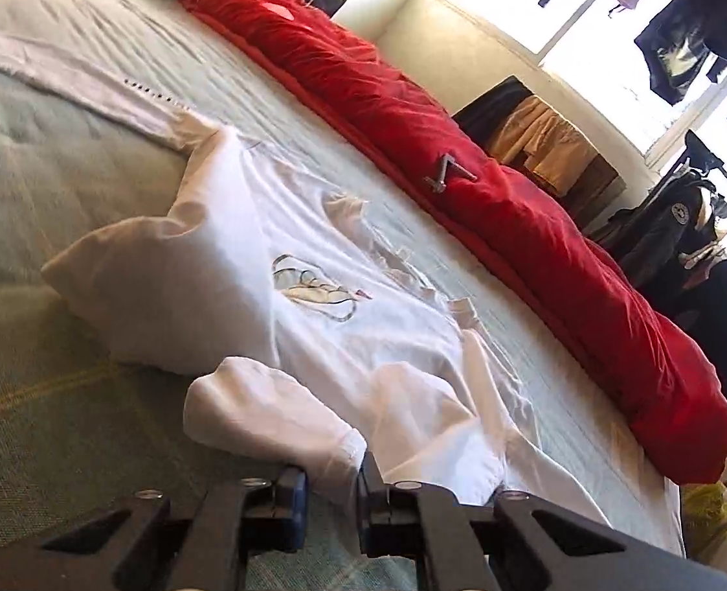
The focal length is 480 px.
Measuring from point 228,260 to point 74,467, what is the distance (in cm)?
12.1

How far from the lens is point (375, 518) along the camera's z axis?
0.323ft

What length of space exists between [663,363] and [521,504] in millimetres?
840

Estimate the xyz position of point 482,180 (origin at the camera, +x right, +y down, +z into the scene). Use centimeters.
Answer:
(24.2, -23.7, 94.6)

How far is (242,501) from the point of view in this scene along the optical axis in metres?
0.091

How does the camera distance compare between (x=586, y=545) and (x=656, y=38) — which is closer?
(x=586, y=545)

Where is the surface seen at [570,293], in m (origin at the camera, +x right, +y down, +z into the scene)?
(0.358, -0.011, 0.783)

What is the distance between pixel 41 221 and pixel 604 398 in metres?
0.843

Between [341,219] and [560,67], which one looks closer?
[341,219]

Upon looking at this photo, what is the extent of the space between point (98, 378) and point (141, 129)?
0.305m

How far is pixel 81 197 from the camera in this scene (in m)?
0.307

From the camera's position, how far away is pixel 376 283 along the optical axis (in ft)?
1.607

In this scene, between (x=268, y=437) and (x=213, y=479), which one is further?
(x=213, y=479)

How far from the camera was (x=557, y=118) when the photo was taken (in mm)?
1715

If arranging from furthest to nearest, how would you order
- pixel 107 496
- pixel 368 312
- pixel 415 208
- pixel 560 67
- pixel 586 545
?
pixel 560 67 > pixel 415 208 > pixel 368 312 > pixel 107 496 > pixel 586 545

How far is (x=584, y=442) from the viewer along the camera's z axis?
1.868ft

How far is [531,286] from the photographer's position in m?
0.814

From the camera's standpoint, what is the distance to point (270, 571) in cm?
20.2

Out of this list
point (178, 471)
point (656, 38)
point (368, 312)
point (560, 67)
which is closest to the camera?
point (178, 471)

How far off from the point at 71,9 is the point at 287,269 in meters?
0.653

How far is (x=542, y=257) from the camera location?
0.797 meters

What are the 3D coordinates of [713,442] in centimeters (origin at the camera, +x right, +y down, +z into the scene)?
(63.8, 23.9, 67.0)

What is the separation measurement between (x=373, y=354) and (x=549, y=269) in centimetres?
53.3
